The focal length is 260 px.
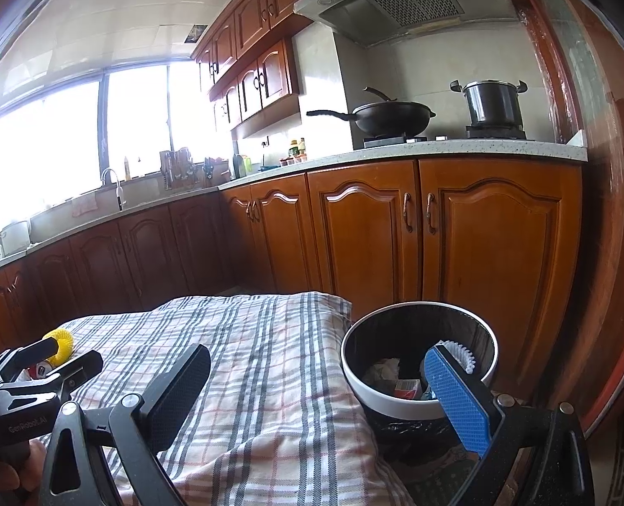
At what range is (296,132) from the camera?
5.654 ft

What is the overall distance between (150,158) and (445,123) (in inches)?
84.14

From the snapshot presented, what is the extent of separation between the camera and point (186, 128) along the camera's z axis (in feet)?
6.555

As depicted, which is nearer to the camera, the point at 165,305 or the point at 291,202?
the point at 165,305

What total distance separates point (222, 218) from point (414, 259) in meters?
1.325

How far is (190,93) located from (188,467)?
2.717 meters

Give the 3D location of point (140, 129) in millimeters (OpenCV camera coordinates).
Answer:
(-1505, -1125, 1713)

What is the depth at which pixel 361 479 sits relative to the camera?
0.142 m

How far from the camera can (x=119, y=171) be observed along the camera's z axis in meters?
1.605

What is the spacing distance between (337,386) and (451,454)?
163mm

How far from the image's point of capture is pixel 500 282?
1.758ft

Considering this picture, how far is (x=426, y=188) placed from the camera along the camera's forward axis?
0.634 meters

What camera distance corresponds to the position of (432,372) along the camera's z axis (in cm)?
9.4

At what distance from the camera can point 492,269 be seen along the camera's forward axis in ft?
1.797

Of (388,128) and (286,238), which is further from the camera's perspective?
(286,238)

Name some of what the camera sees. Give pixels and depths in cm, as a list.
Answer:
- bin (418,356): 36.7 cm

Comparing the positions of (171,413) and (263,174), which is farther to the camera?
(263,174)

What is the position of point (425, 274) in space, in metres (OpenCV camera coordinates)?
(0.336, 0.059, 0.711)
